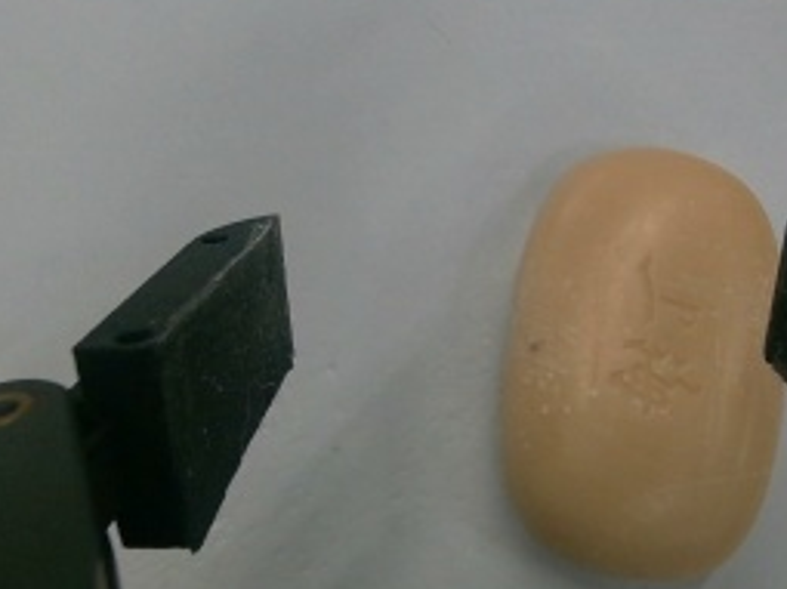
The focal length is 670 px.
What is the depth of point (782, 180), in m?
0.174
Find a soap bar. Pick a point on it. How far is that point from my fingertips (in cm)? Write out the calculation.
Where the fingertips would meet: pixel (517, 245), depth: about 10.8 cm
Soap bar: pixel (640, 365), depth: about 13.3 cm
Forward = object depth - fingertip depth = 13.3 - 10.8 = 2.5 cm
Right of the fingertips: about 2.5 cm
Down from the fingertips: about 2.3 cm
Distance = sqrt(forward^2 + right^2 + down^2) = sqrt(2.5^2 + 2.5^2 + 2.3^2) = 4.2 cm
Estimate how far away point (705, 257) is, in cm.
14.1
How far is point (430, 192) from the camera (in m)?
0.171
